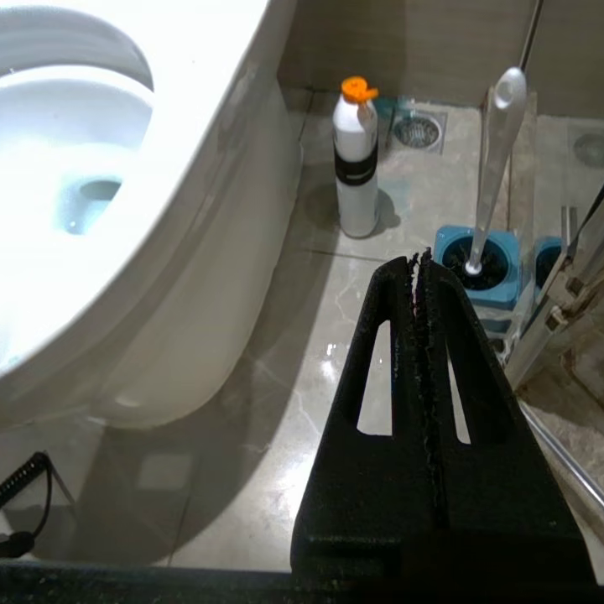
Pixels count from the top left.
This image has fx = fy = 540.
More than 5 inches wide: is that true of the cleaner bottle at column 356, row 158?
Nope

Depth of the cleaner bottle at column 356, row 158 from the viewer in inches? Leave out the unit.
28.0

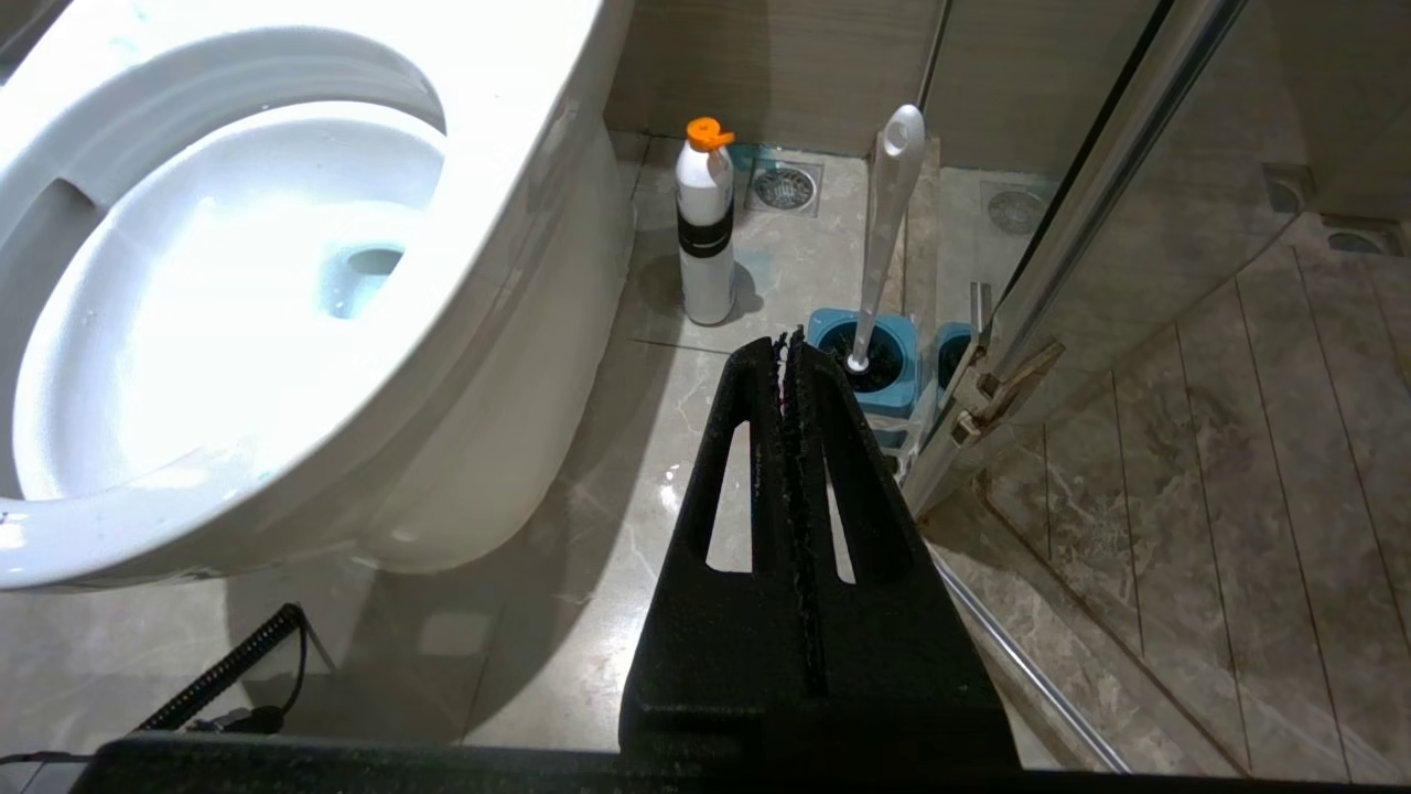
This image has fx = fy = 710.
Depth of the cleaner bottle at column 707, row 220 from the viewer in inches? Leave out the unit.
28.4

